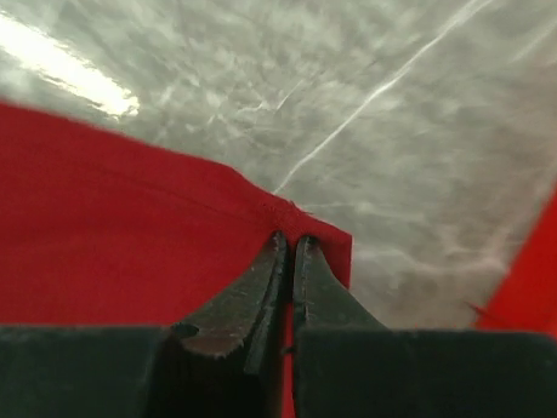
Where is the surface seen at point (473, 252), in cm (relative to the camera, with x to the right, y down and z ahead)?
(11.7, 2.6, 28.0)

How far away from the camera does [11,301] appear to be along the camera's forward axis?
0.237m

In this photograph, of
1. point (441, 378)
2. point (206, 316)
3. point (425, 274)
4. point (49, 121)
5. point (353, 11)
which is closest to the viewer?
point (441, 378)

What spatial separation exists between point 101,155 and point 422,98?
174 mm

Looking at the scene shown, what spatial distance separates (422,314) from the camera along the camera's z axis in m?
0.278

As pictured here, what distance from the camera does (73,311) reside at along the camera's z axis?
9.47 inches

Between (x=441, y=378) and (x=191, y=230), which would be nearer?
(x=441, y=378)

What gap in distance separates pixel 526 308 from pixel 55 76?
26.5cm

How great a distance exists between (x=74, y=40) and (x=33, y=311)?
0.133 metres

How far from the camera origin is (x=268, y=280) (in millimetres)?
103

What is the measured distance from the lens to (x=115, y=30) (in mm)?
236

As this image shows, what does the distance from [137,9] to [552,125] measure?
9.78 inches

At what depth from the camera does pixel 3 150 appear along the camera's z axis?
22.7 centimetres

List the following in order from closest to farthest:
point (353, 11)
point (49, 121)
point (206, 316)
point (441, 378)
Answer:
point (441, 378), point (206, 316), point (49, 121), point (353, 11)

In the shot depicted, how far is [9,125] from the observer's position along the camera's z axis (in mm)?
227

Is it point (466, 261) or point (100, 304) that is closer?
point (100, 304)

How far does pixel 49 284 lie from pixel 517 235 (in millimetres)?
261

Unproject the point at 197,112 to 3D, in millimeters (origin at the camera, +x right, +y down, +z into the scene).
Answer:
(-41, -50, 246)

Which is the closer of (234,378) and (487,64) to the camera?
(234,378)

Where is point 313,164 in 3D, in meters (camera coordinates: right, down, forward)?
(0.019, -0.025, 0.258)

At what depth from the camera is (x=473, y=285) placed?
0.282m

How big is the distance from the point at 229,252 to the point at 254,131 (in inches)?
2.53

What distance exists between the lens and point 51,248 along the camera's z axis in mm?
236
